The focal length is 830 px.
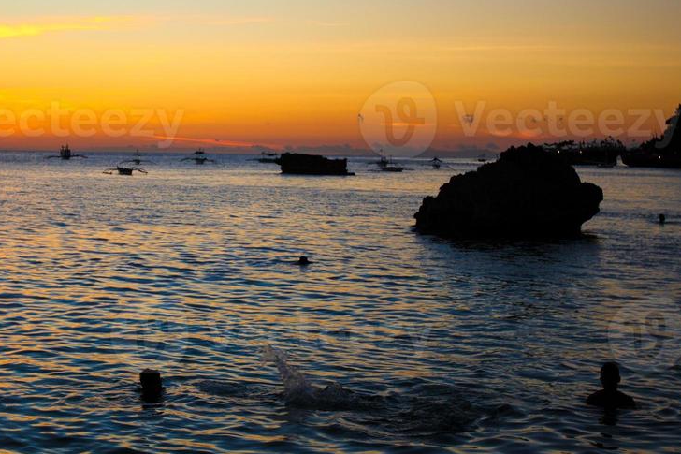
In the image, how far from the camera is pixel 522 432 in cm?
1473

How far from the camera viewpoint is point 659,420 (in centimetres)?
1596

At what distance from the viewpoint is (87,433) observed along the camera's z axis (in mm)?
13357

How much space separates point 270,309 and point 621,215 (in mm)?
52835

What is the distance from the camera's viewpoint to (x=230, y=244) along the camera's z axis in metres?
45.8

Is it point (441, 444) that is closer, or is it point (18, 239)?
point (441, 444)

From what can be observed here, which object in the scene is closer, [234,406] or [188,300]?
[234,406]

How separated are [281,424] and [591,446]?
4.92 metres

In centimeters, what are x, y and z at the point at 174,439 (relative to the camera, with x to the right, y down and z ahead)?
(-268, 339, 1337)

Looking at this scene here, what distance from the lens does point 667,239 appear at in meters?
53.3

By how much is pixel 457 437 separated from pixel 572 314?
537 inches

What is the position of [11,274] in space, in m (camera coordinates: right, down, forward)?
(-12.91, 1.94, 31.43)

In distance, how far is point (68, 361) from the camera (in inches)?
710

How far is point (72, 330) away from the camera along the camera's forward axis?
70.3ft

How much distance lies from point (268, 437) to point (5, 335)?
390 inches

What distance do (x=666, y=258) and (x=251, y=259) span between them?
66.3ft

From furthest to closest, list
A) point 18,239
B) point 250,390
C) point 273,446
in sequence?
point 18,239 > point 250,390 > point 273,446

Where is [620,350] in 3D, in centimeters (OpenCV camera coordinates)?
(665, 293, 2179)

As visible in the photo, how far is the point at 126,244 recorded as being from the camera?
44.3m

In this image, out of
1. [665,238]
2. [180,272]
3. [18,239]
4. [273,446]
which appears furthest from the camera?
[665,238]

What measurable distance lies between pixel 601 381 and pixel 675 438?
3.41m

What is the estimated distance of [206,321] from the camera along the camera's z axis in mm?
23647

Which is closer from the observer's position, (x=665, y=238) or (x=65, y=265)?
(x=65, y=265)
